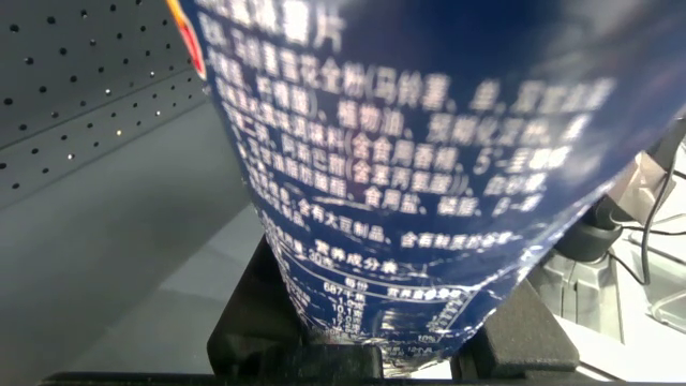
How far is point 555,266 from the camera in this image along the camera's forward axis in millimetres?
434

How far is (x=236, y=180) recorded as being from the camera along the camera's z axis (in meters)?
0.373

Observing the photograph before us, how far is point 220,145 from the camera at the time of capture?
39.8 cm

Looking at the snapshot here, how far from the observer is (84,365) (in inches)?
9.09
